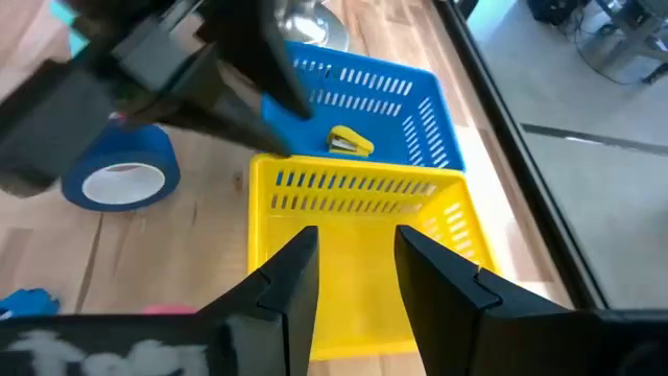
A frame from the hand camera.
distance camera the spot at pixel 356,22
Give it in cm.

42.4

distance camera the spot at pixel 117,182
Give it in cm.

20.9

distance camera the spot at pixel 270,344
Give it in cm.

5.2

distance camera the spot at pixel 374,220
Give it in cm.

27.0

distance camera the spot at pixel 603,22
Give it in cm.

290.5

